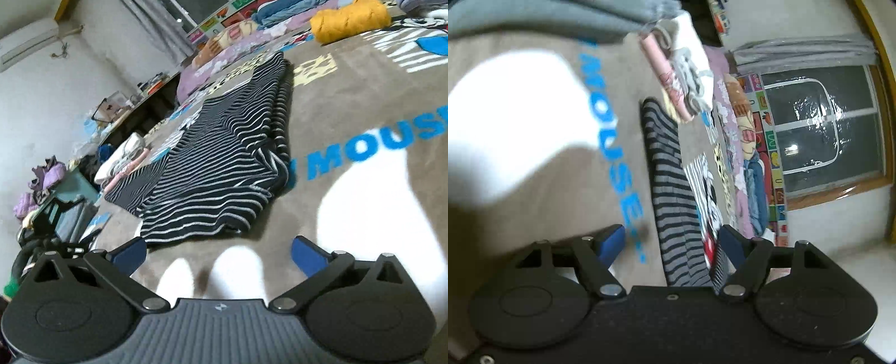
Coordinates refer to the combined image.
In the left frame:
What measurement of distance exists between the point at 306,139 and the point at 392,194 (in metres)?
0.11

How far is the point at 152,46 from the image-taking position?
179.3 cm

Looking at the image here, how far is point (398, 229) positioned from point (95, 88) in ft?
8.28

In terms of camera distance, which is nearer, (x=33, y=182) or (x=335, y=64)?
(x=335, y=64)

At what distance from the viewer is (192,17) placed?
1521mm

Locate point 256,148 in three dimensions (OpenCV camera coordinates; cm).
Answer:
(3.2, -3.2, 21.1)

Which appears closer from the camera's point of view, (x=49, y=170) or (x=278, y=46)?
(x=278, y=46)

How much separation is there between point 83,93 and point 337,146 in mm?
2388

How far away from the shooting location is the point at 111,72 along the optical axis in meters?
2.07

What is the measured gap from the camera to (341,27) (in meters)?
0.33

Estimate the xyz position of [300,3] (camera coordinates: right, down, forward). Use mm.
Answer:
(430, -999, 888)

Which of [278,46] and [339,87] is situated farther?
[278,46]

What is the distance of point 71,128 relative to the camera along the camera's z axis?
1.67 metres

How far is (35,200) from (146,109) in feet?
4.97

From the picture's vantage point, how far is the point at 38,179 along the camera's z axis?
1.09 meters

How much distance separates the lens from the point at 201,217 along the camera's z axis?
0.659 feet

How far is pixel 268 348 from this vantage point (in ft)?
0.13
